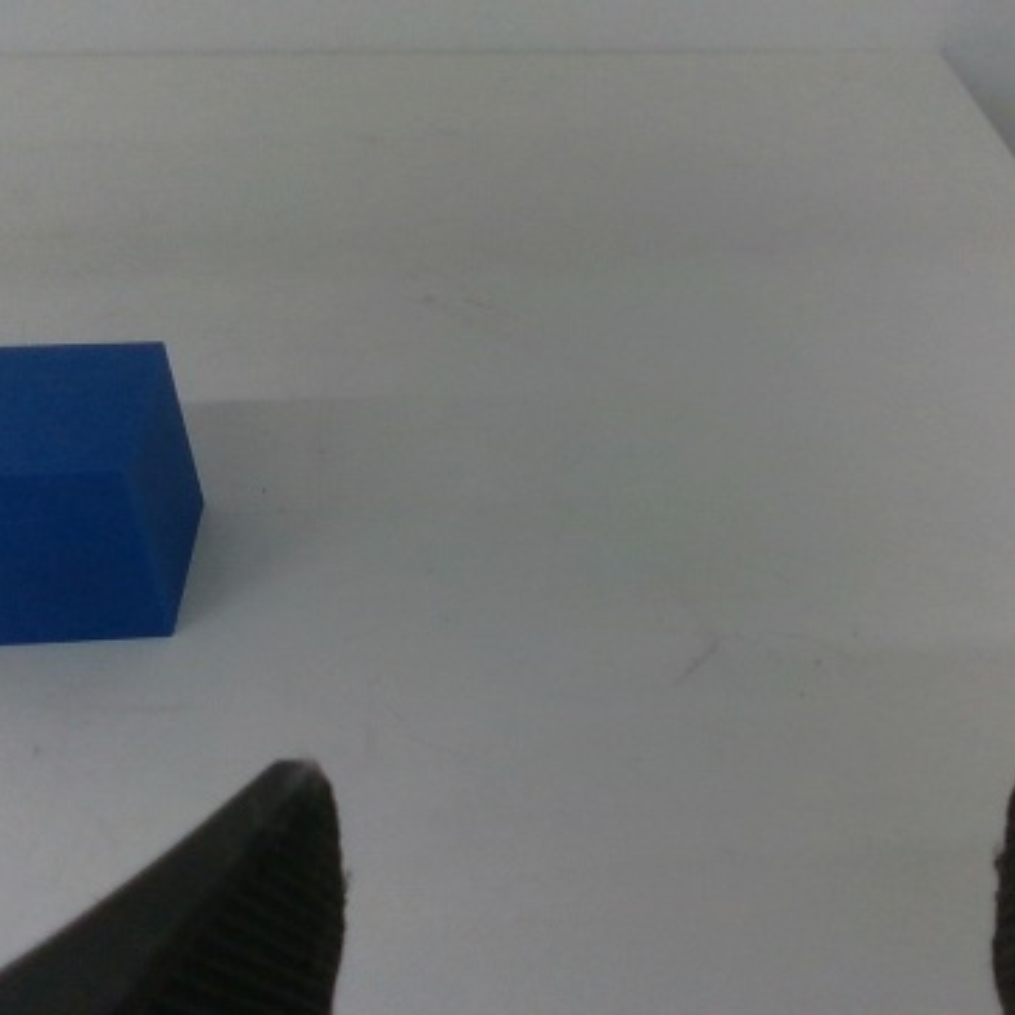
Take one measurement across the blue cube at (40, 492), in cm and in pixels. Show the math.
Physical size ≈ 6.9 cm
Endpoints: (34, 347), (47, 640)
Apparent size = √((47 − 34)² + (640 − 347)²) = 293 px
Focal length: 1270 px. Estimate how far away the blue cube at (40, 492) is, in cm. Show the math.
Depth = focal length × physical size / apparent size = 1270 × 6.9 / 293 = 29.9 cm
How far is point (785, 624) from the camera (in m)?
0.313
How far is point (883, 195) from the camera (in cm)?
49.4
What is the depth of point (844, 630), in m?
0.311
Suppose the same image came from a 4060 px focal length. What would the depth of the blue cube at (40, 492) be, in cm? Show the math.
Depth = focal length × physical size / apparent size = 4060 × 6.9 / 293 = 95.6 cm
